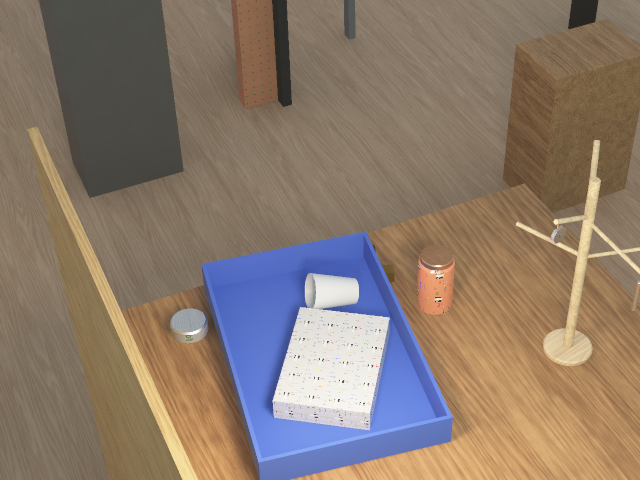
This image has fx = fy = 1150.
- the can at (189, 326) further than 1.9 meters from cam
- yes
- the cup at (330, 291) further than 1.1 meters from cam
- yes
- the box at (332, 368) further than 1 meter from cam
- yes
